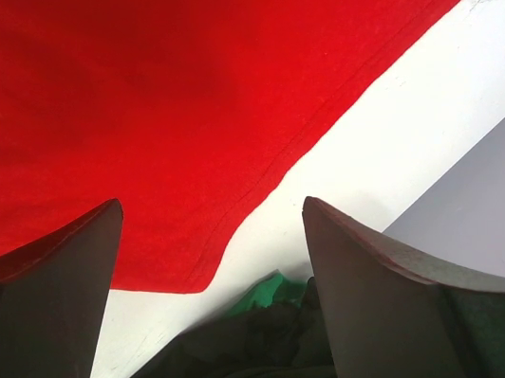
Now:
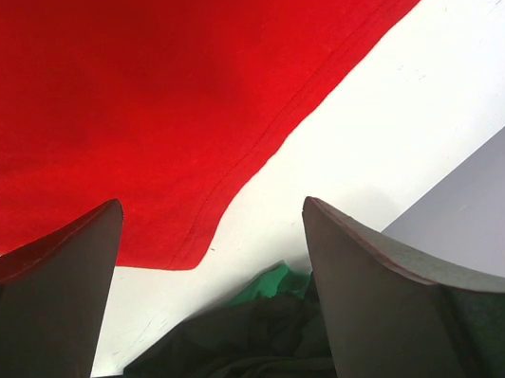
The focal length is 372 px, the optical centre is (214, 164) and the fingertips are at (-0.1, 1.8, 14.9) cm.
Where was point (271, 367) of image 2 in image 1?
[269, 377]
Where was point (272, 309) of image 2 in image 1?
[269, 319]
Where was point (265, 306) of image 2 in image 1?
[261, 316]
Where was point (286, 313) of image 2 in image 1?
[282, 322]
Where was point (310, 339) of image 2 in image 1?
[307, 348]
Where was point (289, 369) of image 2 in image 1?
out of view
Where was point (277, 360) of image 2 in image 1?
[274, 370]
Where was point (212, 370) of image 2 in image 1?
out of view
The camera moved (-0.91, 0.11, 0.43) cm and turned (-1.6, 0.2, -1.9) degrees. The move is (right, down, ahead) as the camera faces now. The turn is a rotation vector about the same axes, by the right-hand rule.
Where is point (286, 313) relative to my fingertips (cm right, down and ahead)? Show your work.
Same point in image 1: (282, 322)
Lens distortion: small
Corrected for the turn = (282, 322) rotated by (1.6, -0.2, 1.9) degrees = (275, 312)
Disparity in x = 275 - 286 = -11 px
Pixels from centre = 275 - 214 = 61 px
Depth = (focal length * move right - pixels from centre * move ahead) / disparity = (372 * (-0.91) - 61 * 0.43) / (-11) = (-338.52 - 26.23) / (-11) = -364.75 / (-11) = 33.2 cm
Right of the camera = (x - centre x) * depth / focal length = (286 - 214) * 33.2 / 372 = 6.4 cm
Down from the camera = (y - centre y) * depth / focal length = (313 - 164) * 33.2 / 372 = 13.3 cm
Offset = (right, down, depth) - fingertips = (6.4, 13.3, 33.2) - (-0.1, 1.8, 14.9) = (6.5, 11.5, 18.3) cm
Is that point where the fingertips would close? no
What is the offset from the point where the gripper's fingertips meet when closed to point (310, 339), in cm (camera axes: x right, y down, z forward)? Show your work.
Same point in image 1: (307, 348)
Lens distortion: small
Corrected for the turn = (307, 348) rotated by (1.6, -0.2, 1.9) degrees = (298, 338)
Disparity in x = 298 - 310 = -12 px
Pixels from centre = 298 - 214 = 84 px
Depth = (focal length * move right - pixels from centre * move ahead) / disparity = (372 * (-0.91) - 84 * 0.43) / (-12) = (-338.52 - 36.12) / (-12) = -374.64 / (-12) = 31.2 cm
Right of the camera ~ 8.2 cm
Down from the camera ~ 14.9 cm
Offset = (right, down, depth) - fingertips = (8.2, 14.9, 31.2) - (-0.1, 1.8, 14.9) = (8.3, 13.1, 16.3) cm
Is that point where the fingertips would close? no
